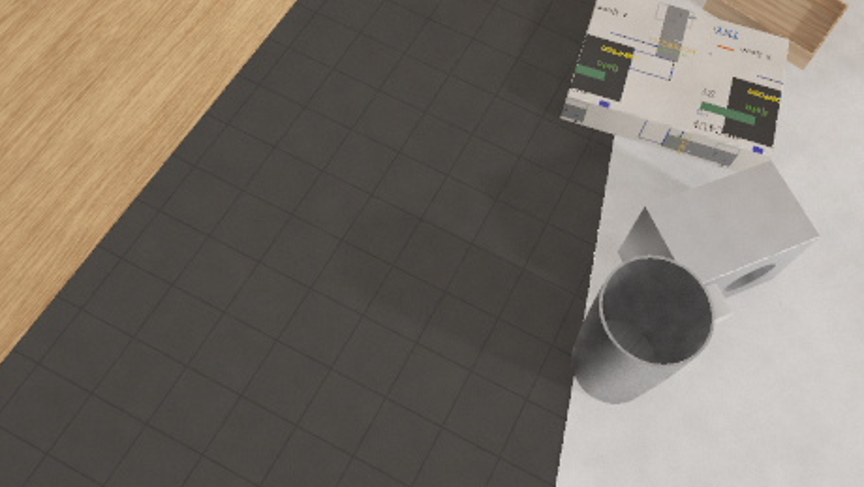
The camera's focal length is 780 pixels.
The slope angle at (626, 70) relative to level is 0 degrees.
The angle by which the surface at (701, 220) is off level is 0 degrees.
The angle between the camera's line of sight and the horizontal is 66 degrees.
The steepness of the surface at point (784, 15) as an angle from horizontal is 0 degrees.
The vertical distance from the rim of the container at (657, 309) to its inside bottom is 0.081 meters.
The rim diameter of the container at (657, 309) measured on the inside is 0.049 meters.
